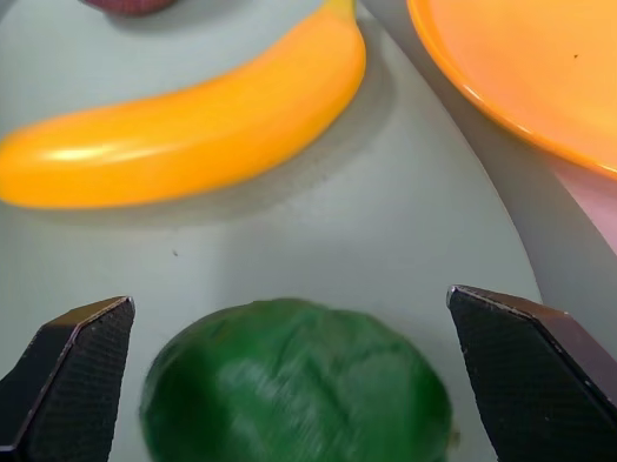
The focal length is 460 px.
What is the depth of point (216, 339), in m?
0.093
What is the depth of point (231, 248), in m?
0.153
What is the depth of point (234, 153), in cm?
14.8
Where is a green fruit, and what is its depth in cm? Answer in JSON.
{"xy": [293, 419], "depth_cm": 8.2}
